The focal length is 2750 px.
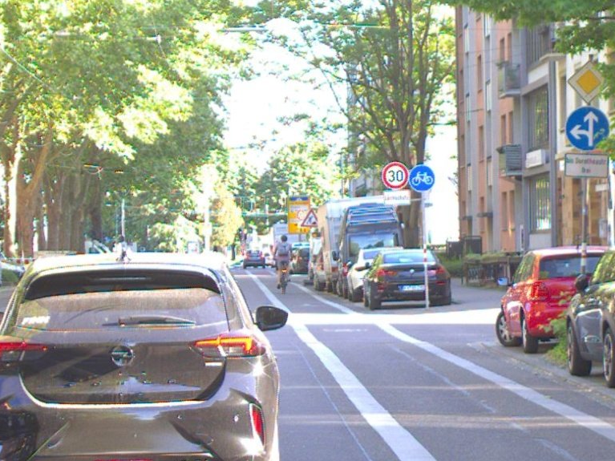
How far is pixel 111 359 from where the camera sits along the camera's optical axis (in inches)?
563

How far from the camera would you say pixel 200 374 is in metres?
14.4

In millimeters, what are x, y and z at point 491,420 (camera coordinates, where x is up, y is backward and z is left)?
(-1632, -23793, -1598)

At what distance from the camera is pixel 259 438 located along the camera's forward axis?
14326 millimetres

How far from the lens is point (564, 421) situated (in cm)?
2360

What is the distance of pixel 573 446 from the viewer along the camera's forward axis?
20.5 m

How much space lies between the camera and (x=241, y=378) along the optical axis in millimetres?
14438

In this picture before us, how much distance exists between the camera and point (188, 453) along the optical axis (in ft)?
46.6

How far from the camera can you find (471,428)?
2254cm

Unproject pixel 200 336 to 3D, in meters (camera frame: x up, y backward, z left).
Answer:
(-0.55, -14.39, 0.56)

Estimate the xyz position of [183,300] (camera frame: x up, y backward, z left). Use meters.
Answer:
(-0.37, -14.57, 0.66)

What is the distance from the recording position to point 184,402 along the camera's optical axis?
46.9 feet
